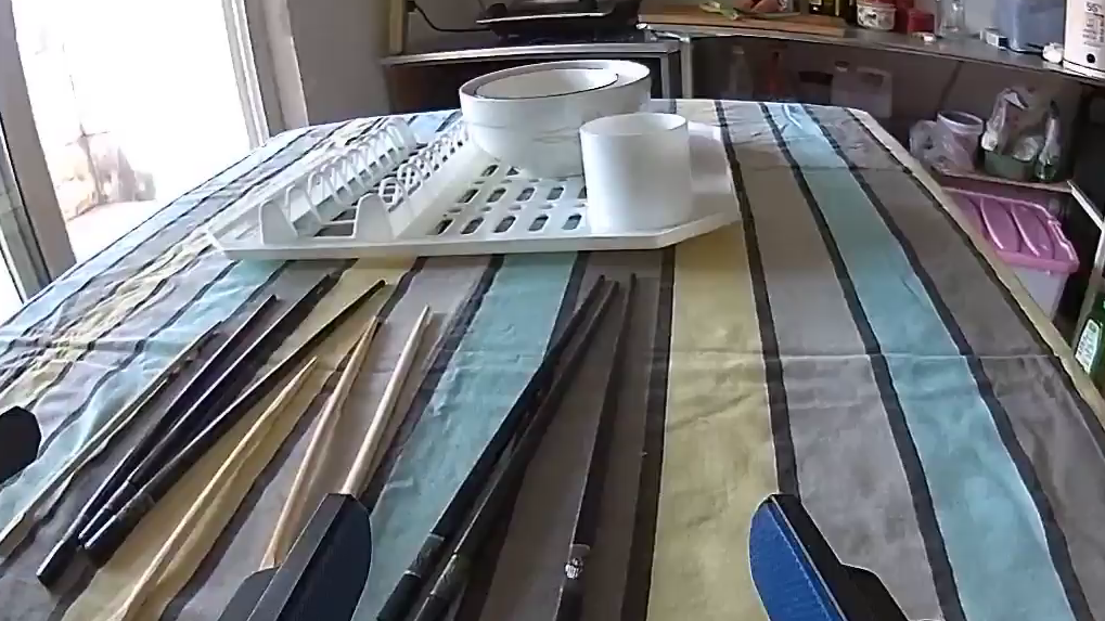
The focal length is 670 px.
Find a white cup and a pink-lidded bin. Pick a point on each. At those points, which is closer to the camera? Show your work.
White cup: at (634, 154), depth ≈ 38.0 cm
Pink-lidded bin: at (1026, 232), depth ≈ 124.2 cm
Comparison: 38.0 < 124.2
Closer: white cup
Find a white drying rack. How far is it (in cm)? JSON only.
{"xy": [394, 212], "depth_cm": 43.8}
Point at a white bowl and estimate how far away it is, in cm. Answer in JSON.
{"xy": [526, 115], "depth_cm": 46.8}
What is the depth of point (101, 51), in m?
2.495
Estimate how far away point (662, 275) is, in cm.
37.7
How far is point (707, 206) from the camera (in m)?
0.415
